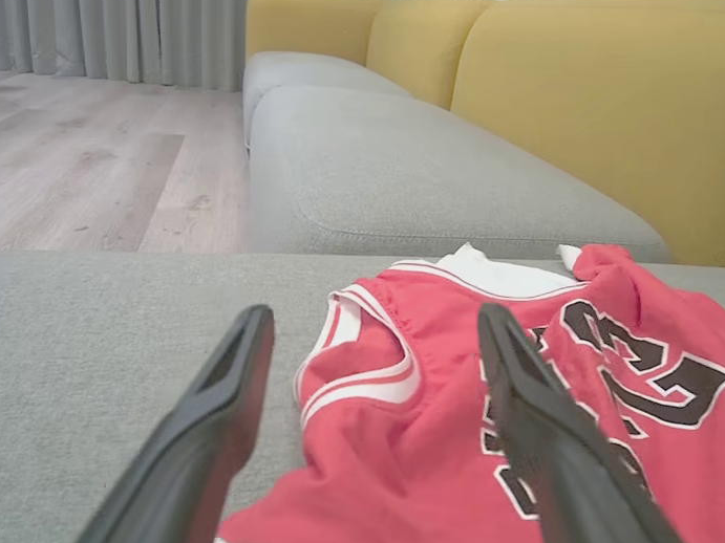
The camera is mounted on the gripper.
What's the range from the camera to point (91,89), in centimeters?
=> 285.5
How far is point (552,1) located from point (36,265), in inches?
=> 49.3
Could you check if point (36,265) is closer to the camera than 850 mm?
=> yes
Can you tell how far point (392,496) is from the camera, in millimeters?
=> 175
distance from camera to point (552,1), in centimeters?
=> 120.1
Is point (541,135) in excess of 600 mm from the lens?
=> yes
